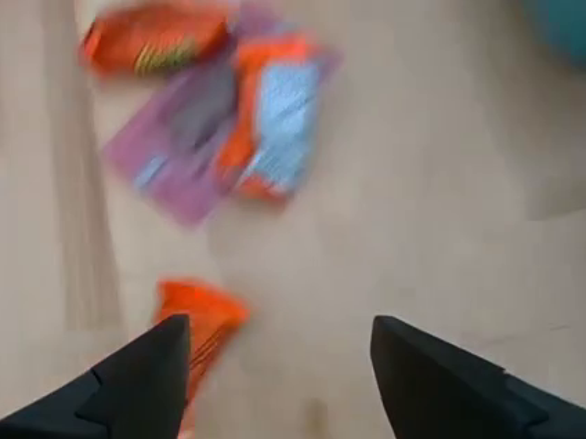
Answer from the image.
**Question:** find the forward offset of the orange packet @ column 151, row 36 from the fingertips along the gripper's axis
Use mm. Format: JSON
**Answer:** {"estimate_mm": 140}

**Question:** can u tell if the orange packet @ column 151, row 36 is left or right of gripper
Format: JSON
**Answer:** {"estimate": "left"}

